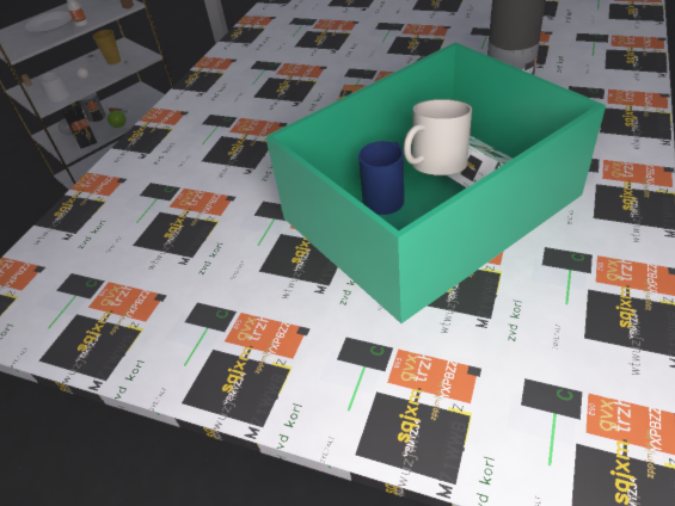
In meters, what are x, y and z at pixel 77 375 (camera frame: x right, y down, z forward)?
(-0.363, 0.171, 0.801)

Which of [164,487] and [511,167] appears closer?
[511,167]

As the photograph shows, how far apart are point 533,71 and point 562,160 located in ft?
0.936

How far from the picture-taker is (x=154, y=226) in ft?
3.303

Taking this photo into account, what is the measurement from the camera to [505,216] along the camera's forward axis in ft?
2.706

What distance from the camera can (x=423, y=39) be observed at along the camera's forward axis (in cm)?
138.8

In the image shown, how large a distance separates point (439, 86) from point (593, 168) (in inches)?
12.01

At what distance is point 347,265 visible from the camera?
85.9cm

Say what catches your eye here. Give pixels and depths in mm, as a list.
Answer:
- mug (382, 180): 909 mm

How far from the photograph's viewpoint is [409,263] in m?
0.730

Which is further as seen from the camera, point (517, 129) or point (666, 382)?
point (517, 129)

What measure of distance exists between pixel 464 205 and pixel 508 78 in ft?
1.074

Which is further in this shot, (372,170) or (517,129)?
(517,129)

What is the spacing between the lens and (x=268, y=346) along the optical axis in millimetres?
802

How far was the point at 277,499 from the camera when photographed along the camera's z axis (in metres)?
1.422

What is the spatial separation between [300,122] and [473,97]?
1.135 feet

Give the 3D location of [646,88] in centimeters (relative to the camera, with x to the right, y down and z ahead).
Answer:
(61.9, -32.9, 114.6)

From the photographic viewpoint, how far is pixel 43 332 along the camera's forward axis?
0.862 m
